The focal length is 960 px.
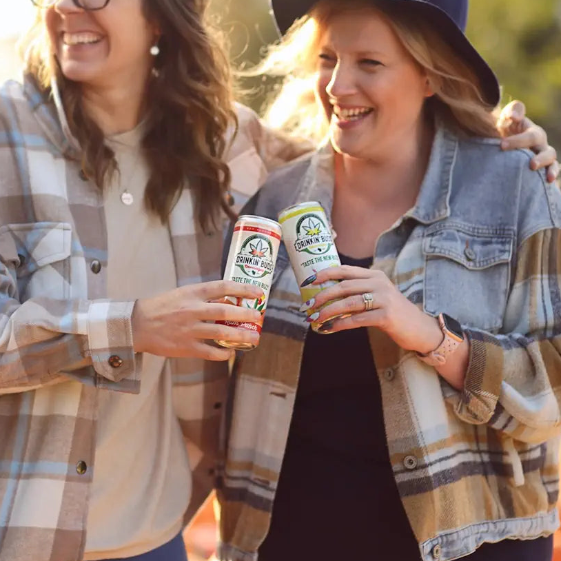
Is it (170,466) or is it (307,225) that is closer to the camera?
(307,225)

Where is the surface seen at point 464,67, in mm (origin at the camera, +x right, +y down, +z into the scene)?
(538, -625, 2833)

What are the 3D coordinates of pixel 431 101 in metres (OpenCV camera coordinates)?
(0.46, -0.55, 2.95)

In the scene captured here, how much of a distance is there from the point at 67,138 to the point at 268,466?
3.46 feet

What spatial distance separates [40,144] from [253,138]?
85 centimetres

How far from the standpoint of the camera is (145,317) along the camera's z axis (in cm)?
232

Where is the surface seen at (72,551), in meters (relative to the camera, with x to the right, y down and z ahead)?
(-0.53, 0.69, 2.45)

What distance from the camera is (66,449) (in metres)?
2.44

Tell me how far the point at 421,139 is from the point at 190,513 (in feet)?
4.37

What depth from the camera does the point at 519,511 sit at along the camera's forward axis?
2.56 meters

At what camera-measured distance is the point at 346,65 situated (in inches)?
105

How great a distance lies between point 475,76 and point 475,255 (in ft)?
1.91

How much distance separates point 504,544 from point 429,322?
65cm

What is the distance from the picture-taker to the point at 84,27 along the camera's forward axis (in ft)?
8.44

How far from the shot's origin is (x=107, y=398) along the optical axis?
2.61 metres

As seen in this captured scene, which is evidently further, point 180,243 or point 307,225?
point 180,243

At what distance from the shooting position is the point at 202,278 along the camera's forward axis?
9.12ft

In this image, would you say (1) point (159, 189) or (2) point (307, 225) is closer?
(2) point (307, 225)

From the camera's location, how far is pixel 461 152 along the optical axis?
112 inches

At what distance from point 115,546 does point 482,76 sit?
1.70 metres

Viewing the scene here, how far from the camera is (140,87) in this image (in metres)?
2.81
